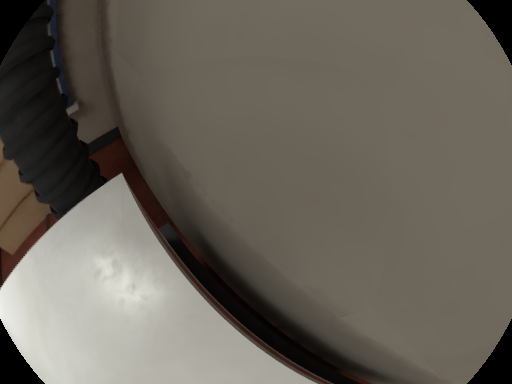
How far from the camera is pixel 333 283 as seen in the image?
17.2 centimetres

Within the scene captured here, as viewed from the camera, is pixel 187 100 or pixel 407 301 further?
pixel 187 100

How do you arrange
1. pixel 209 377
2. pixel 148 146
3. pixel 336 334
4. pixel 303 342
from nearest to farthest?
pixel 209 377 → pixel 336 334 → pixel 148 146 → pixel 303 342

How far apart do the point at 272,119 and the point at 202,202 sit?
0.269m

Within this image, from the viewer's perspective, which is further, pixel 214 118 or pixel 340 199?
pixel 214 118

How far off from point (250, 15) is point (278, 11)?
0.023 m

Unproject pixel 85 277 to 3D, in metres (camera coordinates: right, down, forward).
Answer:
(-0.350, 0.176, 0.195)

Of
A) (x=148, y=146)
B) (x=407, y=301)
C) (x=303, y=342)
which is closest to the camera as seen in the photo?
(x=407, y=301)

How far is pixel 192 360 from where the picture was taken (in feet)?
0.555

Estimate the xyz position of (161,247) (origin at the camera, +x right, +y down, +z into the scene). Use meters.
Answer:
(-0.180, 0.106, 0.282)

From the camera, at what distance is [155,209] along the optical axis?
1.319 metres

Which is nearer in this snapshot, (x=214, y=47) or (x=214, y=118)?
(x=214, y=47)

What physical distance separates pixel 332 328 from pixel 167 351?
0.324 m

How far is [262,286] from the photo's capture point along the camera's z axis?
402 mm

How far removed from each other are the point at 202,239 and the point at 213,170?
1.544ft

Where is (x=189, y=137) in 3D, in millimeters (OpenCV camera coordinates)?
(-96, -78, 226)

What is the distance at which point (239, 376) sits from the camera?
6.42 inches

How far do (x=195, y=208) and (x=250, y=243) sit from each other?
20.7 centimetres

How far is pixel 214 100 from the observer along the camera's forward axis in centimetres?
14.6

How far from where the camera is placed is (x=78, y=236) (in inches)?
9.35

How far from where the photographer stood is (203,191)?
302 millimetres

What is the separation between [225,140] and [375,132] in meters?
0.138

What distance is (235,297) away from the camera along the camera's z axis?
1.026 metres
